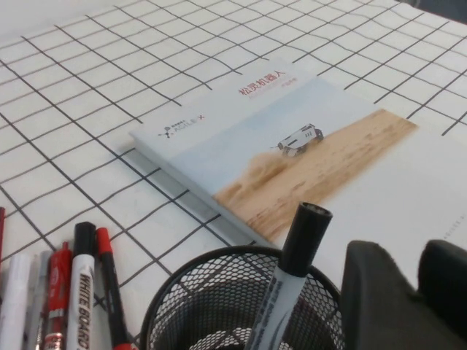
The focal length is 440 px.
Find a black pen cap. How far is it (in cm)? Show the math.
Location: (311, 219)
Edges: (287, 273), (317, 205)
Apparent size = √((317 − 287)² + (273 − 205)²) = 74 px
Real size ≈ 3.2 cm
Depth = focal length × real size ÷ apparent size = 440 × 3.2 ÷ 74 = 19.0 cm
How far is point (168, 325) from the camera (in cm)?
22.9
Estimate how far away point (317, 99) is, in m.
0.457
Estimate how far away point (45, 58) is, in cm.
54.1
